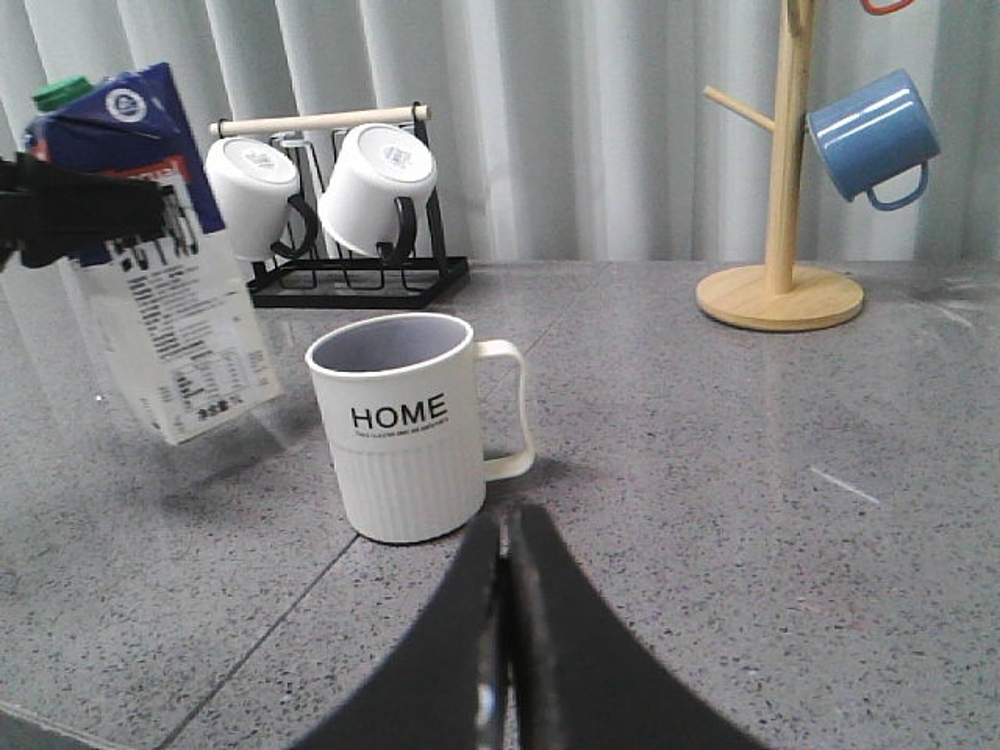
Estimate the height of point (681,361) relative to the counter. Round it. 0 centimeters.
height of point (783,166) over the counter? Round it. 11 centimeters.
